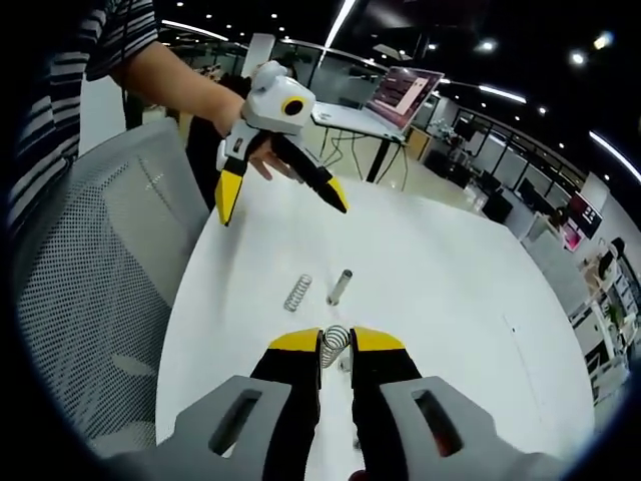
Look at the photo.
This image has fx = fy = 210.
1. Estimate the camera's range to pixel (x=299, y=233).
Around 13.6 inches.
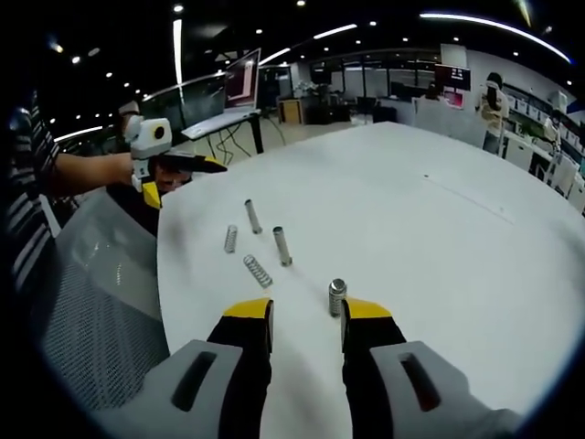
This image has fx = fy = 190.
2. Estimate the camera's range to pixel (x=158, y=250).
Around 11.9 inches.
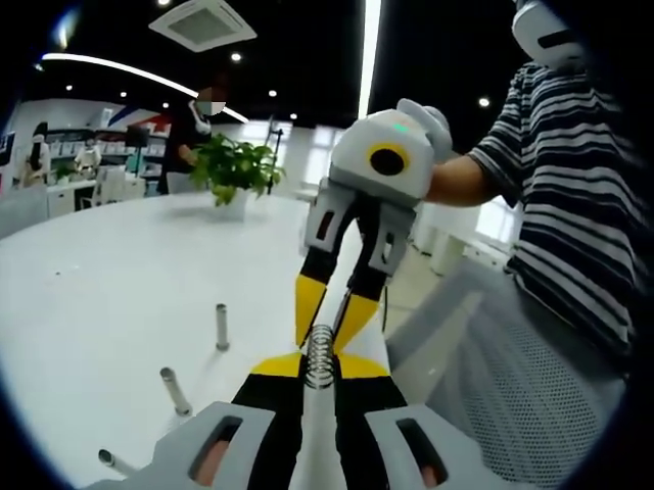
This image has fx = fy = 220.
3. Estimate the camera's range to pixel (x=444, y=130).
Around 4.7 inches.
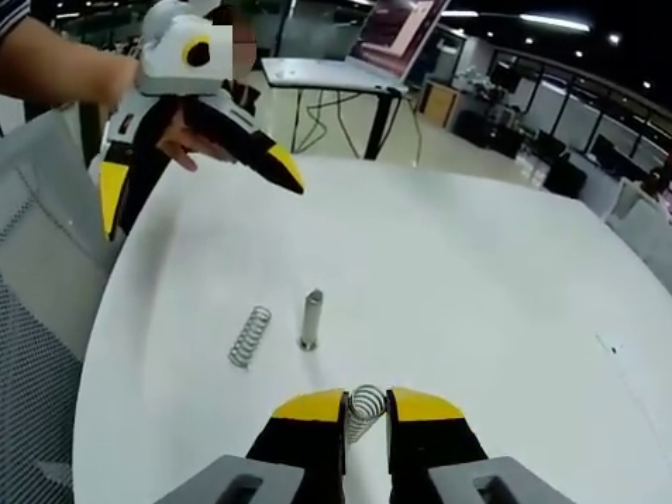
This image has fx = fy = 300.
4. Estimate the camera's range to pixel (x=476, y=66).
Around 169.3 inches.
